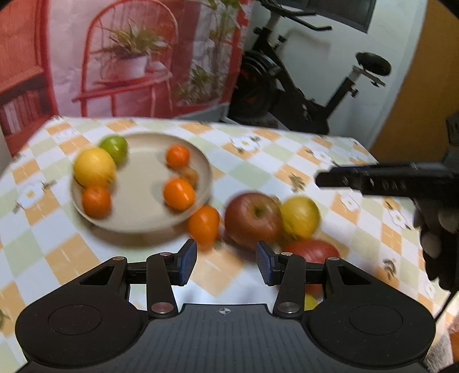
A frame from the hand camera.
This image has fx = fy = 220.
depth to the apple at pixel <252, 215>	21.4 cm
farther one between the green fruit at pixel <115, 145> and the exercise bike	the exercise bike
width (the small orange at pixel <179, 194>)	4.0 cm
